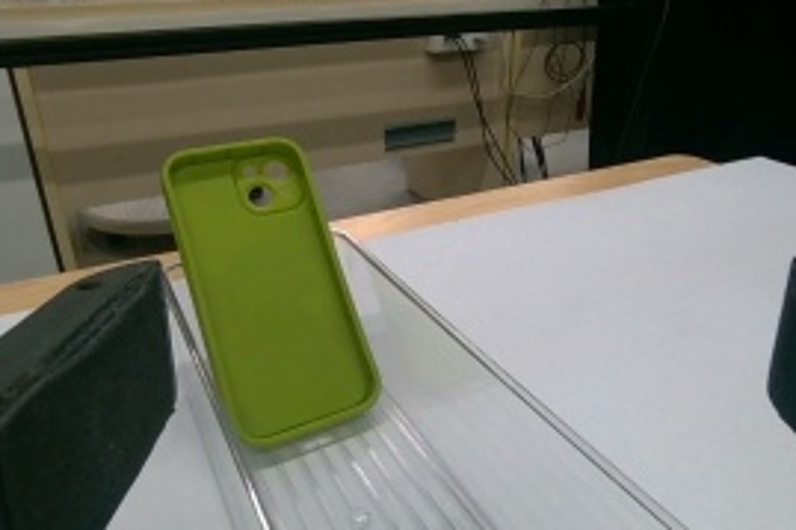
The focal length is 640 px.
Give the true size of the phone case at column 297, row 380 along its longest axis. Use mm. Just the number.
153

What gripper opening do I need for the phone case at column 297, row 380? Use mm. Just the number.
74

At what distance from the camera does the phone case at column 297, row 380 appear? Use mm. Just the number.
311

